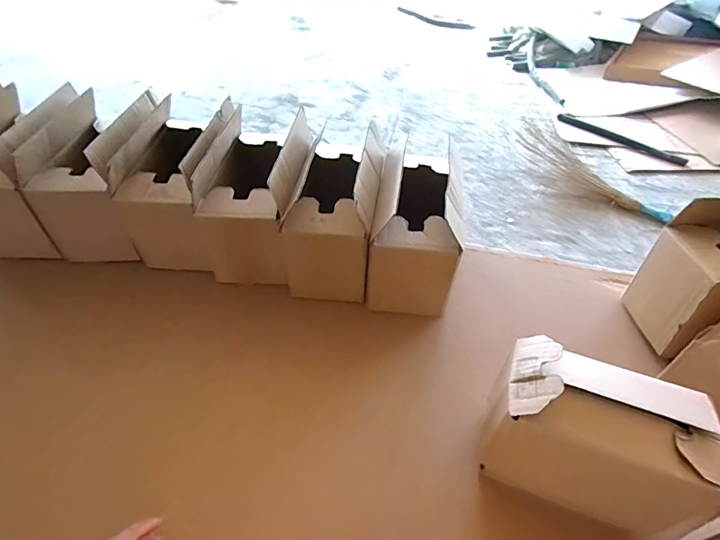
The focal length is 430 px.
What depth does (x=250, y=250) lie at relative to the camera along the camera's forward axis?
0.685 meters

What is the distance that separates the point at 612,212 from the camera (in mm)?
2074

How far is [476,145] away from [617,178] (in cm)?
76.7

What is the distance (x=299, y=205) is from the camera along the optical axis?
2.113 ft

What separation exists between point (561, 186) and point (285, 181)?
1.976 metres

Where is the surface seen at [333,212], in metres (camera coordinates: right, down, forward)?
(-0.040, -0.087, 0.644)

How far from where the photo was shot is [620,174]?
2329 millimetres

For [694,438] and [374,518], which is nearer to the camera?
[694,438]

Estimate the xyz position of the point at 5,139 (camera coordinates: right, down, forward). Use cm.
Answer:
(-52.4, -19.3, 63.0)

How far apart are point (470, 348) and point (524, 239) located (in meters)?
1.471

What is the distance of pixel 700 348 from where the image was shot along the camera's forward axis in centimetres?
54.1

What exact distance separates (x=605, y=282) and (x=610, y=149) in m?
2.101

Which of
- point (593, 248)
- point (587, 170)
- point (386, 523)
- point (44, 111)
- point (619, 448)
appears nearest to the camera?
point (619, 448)

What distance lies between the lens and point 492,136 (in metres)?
2.498

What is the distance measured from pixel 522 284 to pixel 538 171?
172.7cm

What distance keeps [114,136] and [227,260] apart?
0.250 meters

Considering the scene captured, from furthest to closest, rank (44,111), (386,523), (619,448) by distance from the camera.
(44,111), (386,523), (619,448)

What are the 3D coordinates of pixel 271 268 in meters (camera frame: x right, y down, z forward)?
(-0.147, -0.002, 0.711)

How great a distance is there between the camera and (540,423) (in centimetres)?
40.8

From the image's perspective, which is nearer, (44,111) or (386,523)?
(386,523)

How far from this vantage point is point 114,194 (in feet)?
2.156

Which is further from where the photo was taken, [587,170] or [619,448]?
[587,170]

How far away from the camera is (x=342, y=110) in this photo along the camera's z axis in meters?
2.631
